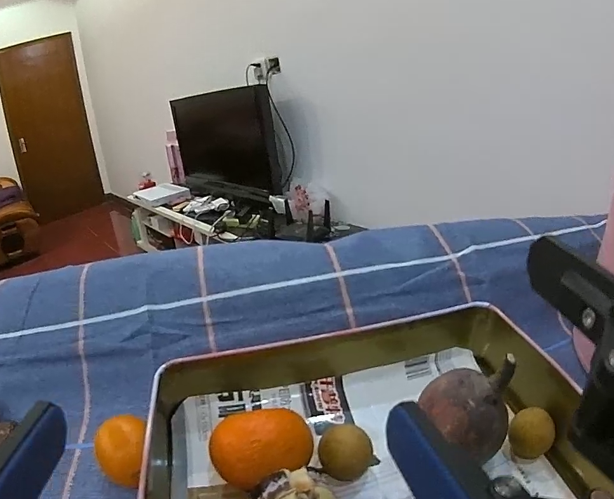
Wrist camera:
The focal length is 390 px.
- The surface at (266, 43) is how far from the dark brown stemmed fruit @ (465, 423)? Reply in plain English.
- Around 1644 mm, point to point.
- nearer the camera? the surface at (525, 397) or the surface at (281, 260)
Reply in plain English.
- Closer: the surface at (525, 397)
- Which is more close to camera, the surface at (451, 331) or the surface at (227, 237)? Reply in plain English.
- The surface at (451, 331) is closer to the camera.
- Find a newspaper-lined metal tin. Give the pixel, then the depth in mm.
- (155, 496), 124 mm
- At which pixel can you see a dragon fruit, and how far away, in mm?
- The camera can't see the dragon fruit from here.
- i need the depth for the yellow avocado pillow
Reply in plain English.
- I can't spot any yellow avocado pillow.
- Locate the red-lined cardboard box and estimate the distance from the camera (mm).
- There isn't a red-lined cardboard box in this view.
